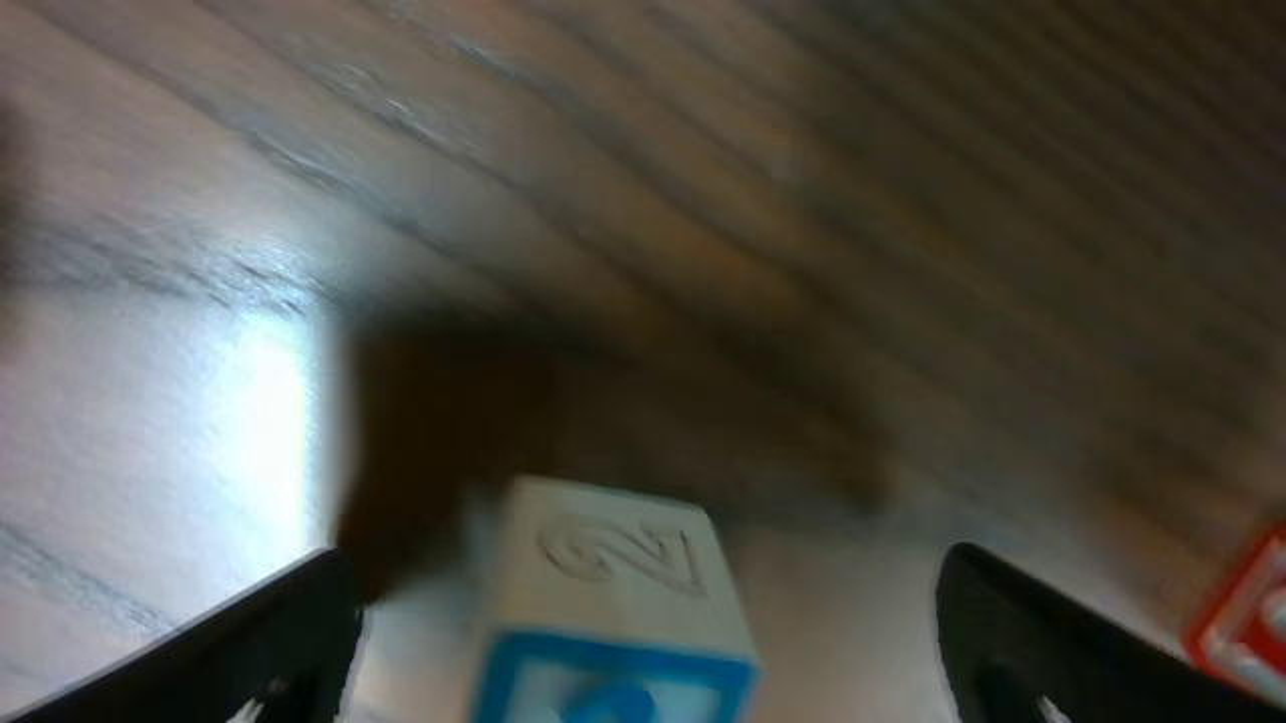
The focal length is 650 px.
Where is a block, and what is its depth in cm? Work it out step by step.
Position in the image: (617, 635)
Opposite edges: (493, 597), (751, 638)
Size in pixels = √((751 − 493)² + (638 − 597)²) = 261 px
Actual size ≈ 2.9 cm
Depth = focal length × actual size / size in pixels = 650 × 2.9 / 261 = 7.2 cm
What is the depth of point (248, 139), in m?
0.077
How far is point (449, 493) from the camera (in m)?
0.094
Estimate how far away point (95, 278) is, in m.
0.080
